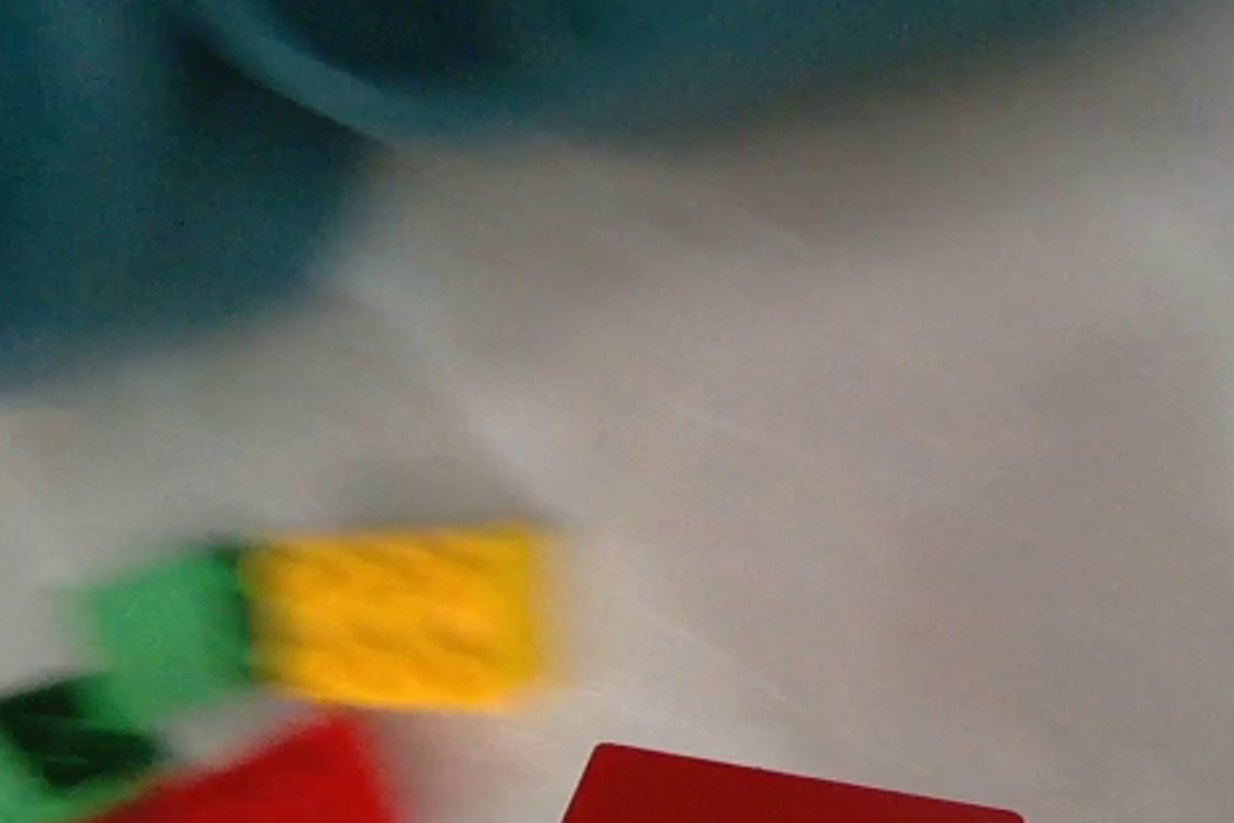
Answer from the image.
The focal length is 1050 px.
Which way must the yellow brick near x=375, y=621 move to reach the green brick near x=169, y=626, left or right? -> Left
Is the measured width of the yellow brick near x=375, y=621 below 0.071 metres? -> Yes
